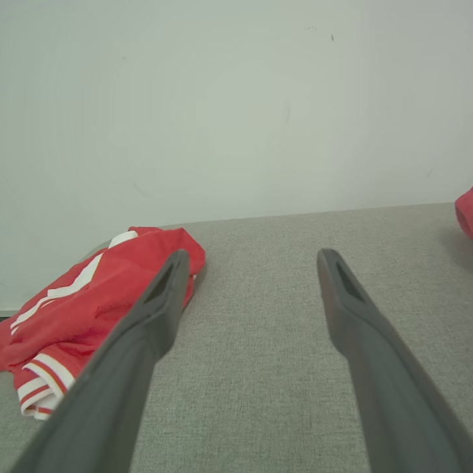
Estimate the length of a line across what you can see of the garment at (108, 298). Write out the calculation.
Real size ≈ 19.7 cm
Endpoints: (14, 376), (188, 233)
Apparent size = sqrt((188 - 14)^2 + (376 - 233)^2) = 225 px
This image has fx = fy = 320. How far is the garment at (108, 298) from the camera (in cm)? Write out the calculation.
Distance = focal length * real size / apparent size = 320 * 19.7 / 225 = 28.0 cm
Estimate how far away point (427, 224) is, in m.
0.404
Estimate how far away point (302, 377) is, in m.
0.235
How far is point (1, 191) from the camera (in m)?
0.718
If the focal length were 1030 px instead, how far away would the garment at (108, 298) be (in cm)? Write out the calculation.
Distance = focal length * real size / apparent size = 1030 * 19.7 / 225 = 90.2 cm
